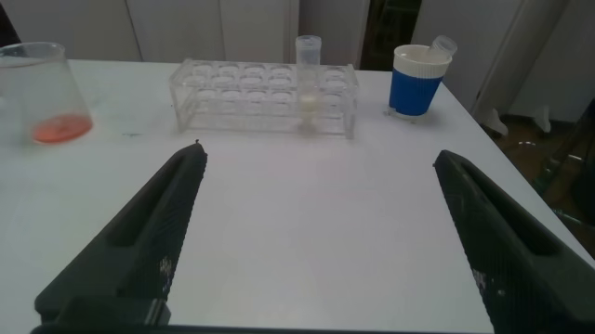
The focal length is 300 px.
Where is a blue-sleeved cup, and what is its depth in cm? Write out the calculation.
Location: (420, 66)
Edges: (416, 117), (424, 45)
Size in pixels = √((424 − 416)² + (117 − 45)²) = 72 px
Actual size ≈ 10.4 cm
Distance from the camera = focal length × actual size / size in pixels = 300 × 10.4 / 72 = 43.3 cm
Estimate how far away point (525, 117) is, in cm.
180.0
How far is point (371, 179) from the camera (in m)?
0.351
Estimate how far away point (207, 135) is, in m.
0.408
